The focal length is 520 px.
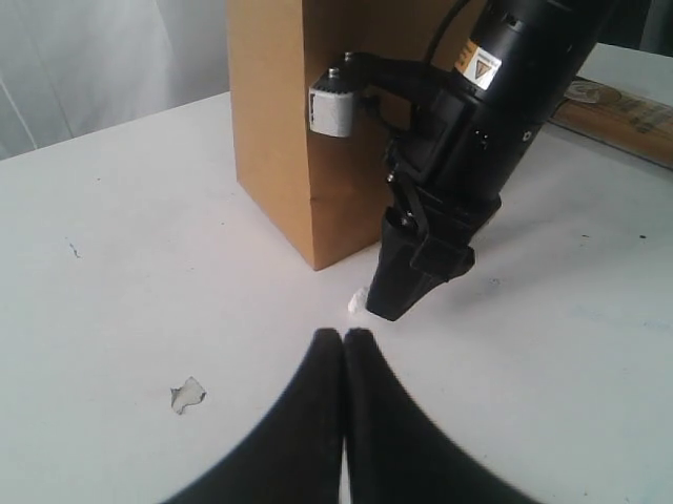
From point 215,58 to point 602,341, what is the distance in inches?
26.80

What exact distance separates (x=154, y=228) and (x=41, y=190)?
180 millimetres

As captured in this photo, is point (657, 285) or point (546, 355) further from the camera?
point (657, 285)

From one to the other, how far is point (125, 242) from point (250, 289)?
14.9cm

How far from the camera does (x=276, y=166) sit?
0.419m

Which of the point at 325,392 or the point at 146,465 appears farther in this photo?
the point at 146,465

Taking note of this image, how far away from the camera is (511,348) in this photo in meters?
0.331

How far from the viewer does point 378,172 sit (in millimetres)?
389

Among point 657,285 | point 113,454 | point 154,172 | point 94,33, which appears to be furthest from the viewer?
point 94,33

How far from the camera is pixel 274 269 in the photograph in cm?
42.3

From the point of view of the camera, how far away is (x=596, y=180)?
494 millimetres

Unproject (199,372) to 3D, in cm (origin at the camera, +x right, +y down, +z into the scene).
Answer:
(-8.8, 9.4, 34.0)

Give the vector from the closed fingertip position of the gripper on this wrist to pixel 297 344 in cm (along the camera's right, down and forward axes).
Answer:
(-2.7, 4.7, 23.2)

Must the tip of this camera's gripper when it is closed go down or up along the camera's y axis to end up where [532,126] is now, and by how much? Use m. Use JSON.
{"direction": "up", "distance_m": 0.083}

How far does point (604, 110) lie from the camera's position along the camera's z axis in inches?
22.22

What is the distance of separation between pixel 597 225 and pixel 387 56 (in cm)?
23.5

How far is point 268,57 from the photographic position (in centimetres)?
36.0

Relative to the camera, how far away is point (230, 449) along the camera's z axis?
0.290 m

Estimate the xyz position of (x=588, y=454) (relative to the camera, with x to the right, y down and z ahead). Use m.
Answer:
(0.130, 0.115, 0.267)

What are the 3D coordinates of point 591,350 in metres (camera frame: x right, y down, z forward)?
(0.160, 0.076, 0.325)

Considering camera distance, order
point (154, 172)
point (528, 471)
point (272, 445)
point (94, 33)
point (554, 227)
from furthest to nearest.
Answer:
point (94, 33), point (154, 172), point (554, 227), point (528, 471), point (272, 445)

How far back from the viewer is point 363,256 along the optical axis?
16.81 inches

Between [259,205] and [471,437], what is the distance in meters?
0.301

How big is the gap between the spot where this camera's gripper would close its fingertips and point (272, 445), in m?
0.049

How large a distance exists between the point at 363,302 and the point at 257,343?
0.079m

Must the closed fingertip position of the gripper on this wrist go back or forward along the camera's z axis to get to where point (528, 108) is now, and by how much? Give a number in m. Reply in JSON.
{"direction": "forward", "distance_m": 0.134}

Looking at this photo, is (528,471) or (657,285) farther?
(657,285)
